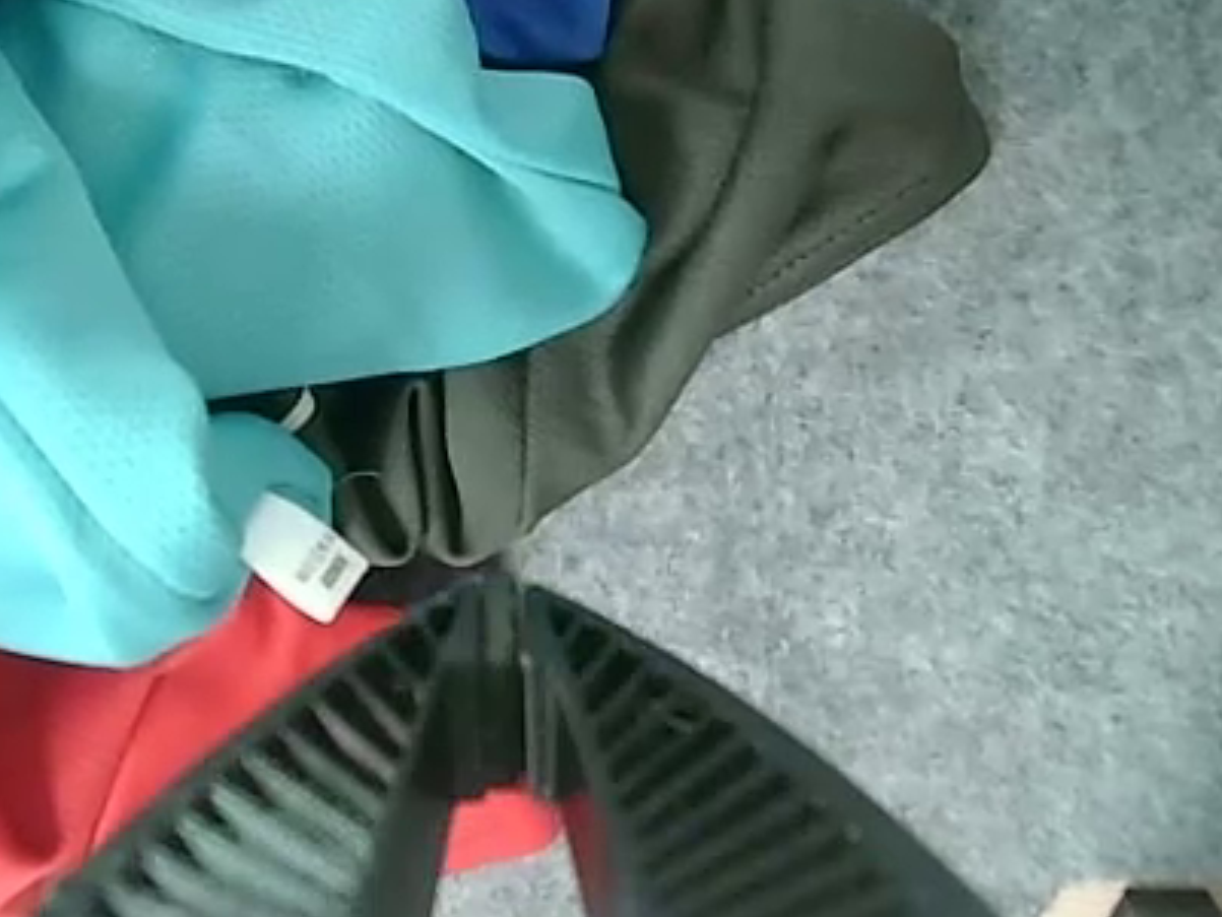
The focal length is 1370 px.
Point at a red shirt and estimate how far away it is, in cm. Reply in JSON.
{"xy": [16, 763], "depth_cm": 17.2}
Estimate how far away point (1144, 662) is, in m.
0.228
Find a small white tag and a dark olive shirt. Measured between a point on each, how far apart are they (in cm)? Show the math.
Small white tag: at (315, 555), depth ~ 16.4 cm
Dark olive shirt: at (775, 138), depth ~ 19.6 cm
Gap in the image plane ~ 8.1 cm
Depth gap = 19.6 - 16.4 = 3.2 cm
Straight-line distance = sqrt(gap in the image plane**2 + depth gap**2) = sqrt(8.1**2 + 3.2**2) = 8.7 cm
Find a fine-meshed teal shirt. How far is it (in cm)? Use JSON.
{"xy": [169, 230], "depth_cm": 15.6}
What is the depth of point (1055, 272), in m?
0.223
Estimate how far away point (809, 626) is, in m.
0.241
